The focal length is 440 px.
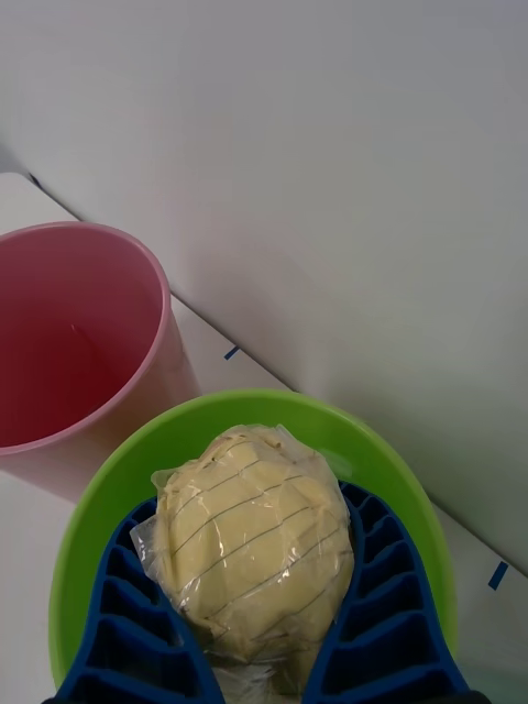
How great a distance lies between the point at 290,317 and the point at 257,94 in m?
0.174

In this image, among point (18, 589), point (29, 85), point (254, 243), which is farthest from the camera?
point (29, 85)

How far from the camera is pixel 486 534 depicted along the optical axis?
1.178 ft

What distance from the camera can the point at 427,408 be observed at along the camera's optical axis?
307mm

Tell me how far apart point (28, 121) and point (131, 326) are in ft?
1.189

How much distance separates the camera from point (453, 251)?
208 mm

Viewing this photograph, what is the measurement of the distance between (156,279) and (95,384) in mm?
184

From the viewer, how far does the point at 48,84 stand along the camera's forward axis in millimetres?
412

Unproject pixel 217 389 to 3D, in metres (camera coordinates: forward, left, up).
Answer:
(0.465, 0.045, -0.037)

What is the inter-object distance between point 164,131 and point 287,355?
21.7 cm

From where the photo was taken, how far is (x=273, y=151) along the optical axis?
253mm

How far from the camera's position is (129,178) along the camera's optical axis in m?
0.417

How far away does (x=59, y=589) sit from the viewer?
0.581ft

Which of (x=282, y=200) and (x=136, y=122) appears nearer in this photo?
(x=282, y=200)

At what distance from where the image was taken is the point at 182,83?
27.1cm

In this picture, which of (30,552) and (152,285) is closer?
(152,285)

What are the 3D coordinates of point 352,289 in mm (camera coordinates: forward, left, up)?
(282, -61, 43)

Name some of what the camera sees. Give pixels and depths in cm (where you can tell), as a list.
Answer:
- pink bin (76, 340): 36.9 cm
- trash (253, 545)
